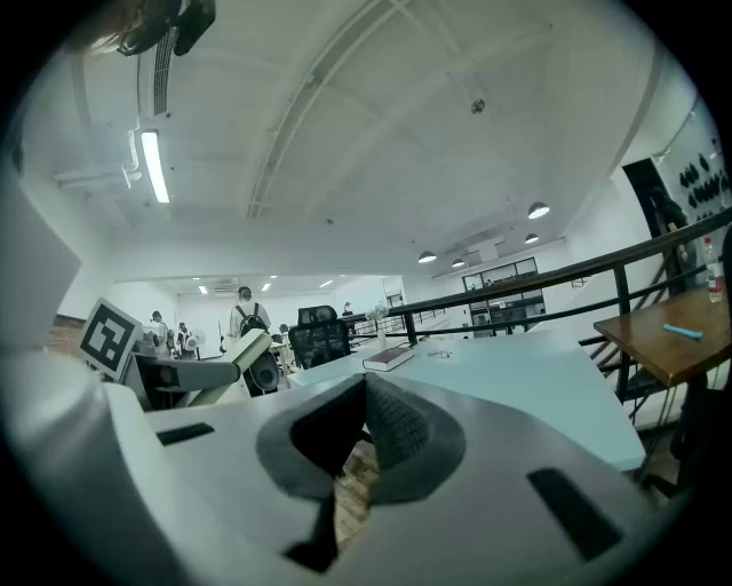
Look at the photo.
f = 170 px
Measured from the camera, the spot at 470,254 is 17 ft away.
Seen from the camera, the spot at 452,305 lies at a depth of 3 ft.
The camera sees the spot at 273,144 at a depth of 5 ft.
Of the spot at 407,214 and the spot at 273,322, the one with the larger depth is the spot at 273,322.
The distance from the camera to the spot at 406,240 is 16 ft.
Relative to the camera, the spot at 402,244 sits at a depth of 16 ft.
The spot at 470,254 and the spot at 406,240 are 8 ft apart.
distance from the spot at 273,144 to the spot at 452,305 is roughly 9 ft
